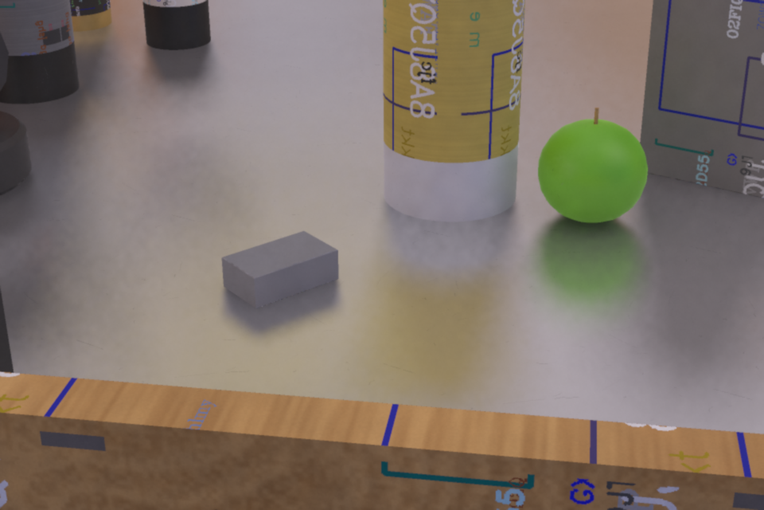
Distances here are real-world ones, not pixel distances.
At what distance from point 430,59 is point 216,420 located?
1.452 feet

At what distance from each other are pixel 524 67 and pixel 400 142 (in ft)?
1.098

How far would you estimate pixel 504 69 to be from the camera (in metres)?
0.747

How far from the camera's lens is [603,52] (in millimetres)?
1110

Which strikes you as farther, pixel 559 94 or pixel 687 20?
pixel 559 94

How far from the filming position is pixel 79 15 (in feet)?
3.857

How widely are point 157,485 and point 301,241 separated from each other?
379 millimetres

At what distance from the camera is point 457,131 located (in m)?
0.752

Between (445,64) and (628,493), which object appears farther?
(445,64)

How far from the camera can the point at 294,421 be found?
329 millimetres

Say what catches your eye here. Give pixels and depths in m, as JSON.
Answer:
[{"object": "block", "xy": [280, 268], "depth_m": 0.676}]

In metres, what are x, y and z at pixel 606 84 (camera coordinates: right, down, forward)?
(0.189, -0.143, 1.029)

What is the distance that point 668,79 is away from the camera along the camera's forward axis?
0.815 metres

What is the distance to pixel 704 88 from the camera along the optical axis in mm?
804

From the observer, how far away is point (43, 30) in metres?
0.971

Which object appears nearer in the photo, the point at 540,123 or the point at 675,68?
the point at 675,68

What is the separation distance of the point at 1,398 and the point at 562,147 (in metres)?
0.475

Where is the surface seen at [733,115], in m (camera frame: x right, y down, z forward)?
(0.229, -0.091, 0.800)
